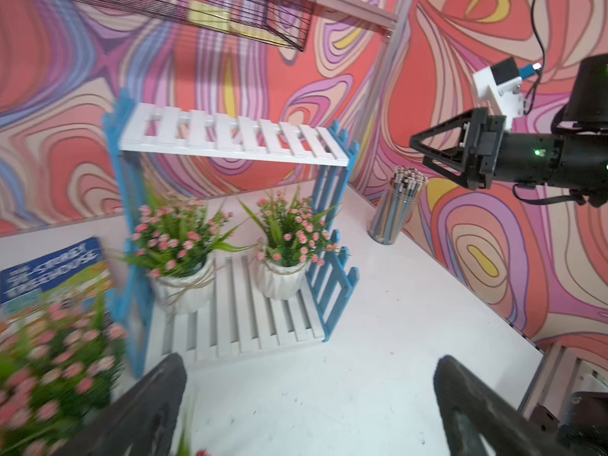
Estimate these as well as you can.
Prompt: I need to know: is the spot at [341, 414] over 200 millimeters from the camera?
Response: yes

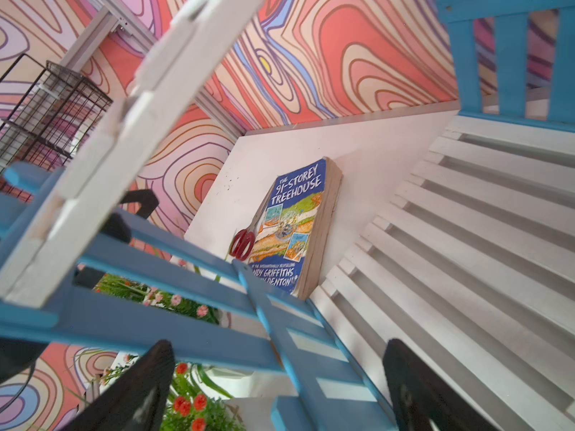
Prompt: I need to know: is the spot at [5, 363] over 69 millimeters from the camera?
Response: yes

